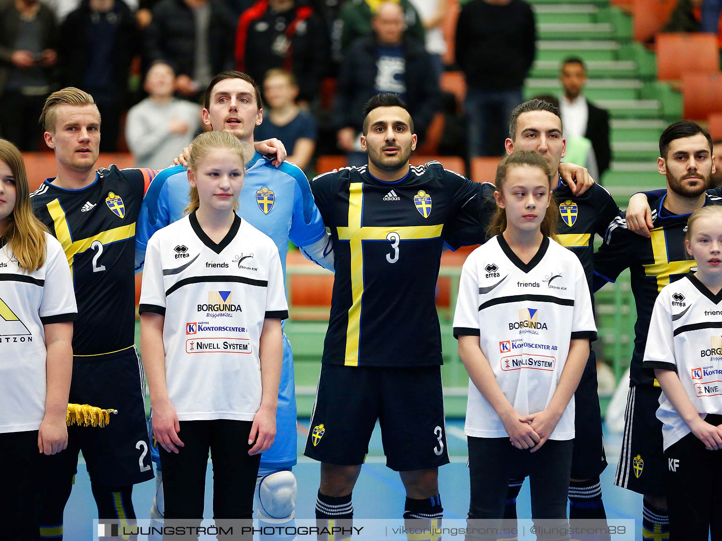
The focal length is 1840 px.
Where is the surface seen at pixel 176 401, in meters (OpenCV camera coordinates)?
(-0.69, 0.49, 6.84)

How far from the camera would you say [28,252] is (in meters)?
6.98

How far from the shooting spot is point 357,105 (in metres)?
18.1

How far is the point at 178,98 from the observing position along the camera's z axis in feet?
60.9

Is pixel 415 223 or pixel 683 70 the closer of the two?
pixel 415 223

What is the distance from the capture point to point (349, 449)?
818 centimetres

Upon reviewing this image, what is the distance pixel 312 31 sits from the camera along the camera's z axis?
18.7 m

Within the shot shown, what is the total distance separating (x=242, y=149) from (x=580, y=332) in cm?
152

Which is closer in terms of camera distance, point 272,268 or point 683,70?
point 272,268

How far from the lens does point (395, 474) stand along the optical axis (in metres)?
13.0

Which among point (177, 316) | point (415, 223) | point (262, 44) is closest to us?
point (177, 316)

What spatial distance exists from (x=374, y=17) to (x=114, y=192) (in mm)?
10336

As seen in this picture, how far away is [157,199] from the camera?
8494 millimetres

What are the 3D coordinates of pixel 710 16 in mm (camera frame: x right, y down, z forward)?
(4264, -3102, 22400)

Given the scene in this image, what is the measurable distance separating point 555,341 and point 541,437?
39 cm

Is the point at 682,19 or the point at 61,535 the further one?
the point at 682,19

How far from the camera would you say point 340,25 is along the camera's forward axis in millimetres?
20016

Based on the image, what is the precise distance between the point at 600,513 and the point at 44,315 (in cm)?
285

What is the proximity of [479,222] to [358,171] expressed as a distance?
0.67 meters

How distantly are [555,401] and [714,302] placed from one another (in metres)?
0.96

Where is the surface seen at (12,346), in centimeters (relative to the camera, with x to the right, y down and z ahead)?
(-131, 29, 689)

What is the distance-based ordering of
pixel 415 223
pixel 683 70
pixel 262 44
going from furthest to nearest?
pixel 683 70 > pixel 262 44 > pixel 415 223

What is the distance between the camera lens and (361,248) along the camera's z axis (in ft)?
27.8
